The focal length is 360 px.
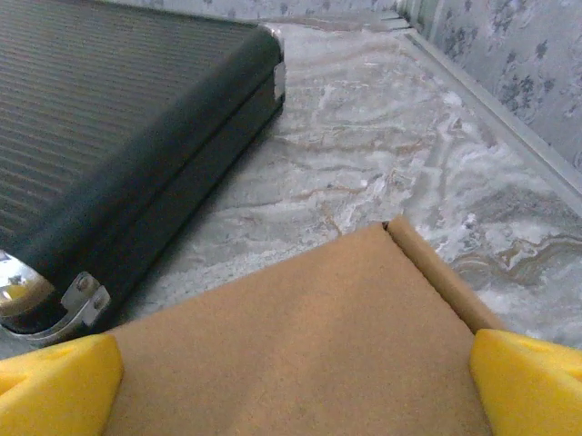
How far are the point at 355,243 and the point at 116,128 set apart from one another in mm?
110

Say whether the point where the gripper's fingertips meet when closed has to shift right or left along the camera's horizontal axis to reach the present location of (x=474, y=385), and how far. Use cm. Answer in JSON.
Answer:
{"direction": "right", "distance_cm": 4.6}

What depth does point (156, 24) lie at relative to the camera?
8.70 inches

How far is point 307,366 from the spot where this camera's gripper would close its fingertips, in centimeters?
0.6

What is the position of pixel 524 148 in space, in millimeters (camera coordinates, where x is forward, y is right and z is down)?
(240, 158, -48)

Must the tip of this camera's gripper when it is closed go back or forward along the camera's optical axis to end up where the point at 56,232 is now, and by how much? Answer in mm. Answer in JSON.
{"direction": "forward", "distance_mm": 22}

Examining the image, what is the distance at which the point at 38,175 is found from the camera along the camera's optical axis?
0.427 ft

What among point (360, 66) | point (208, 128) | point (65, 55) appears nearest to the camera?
point (208, 128)

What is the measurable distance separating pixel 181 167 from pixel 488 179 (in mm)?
182

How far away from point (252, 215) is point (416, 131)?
137mm

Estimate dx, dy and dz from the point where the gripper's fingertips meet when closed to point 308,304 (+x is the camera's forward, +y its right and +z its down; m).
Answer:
(0.015, 0.004, -0.009)

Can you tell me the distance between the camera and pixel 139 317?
0.531 feet

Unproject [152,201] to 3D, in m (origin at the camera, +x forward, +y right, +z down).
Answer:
(0.147, -0.058, -0.007)

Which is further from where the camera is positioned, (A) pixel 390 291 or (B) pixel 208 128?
(B) pixel 208 128

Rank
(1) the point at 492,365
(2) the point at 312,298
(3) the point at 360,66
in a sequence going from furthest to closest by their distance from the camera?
1. (3) the point at 360,66
2. (2) the point at 312,298
3. (1) the point at 492,365

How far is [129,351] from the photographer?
10.0 cm

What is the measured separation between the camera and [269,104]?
228 mm

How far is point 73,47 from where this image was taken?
0.20m

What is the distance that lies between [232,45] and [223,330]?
6.44 inches

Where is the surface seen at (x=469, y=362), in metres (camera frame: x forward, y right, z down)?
(0.096, 0.048, 0.039)

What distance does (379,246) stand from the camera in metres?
0.12

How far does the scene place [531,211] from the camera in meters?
0.20

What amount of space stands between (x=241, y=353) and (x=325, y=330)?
0.080ft

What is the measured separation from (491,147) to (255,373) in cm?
22.4

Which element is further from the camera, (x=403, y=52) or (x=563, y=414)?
(x=403, y=52)

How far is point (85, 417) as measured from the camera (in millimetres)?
80

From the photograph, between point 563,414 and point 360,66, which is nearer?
point 563,414
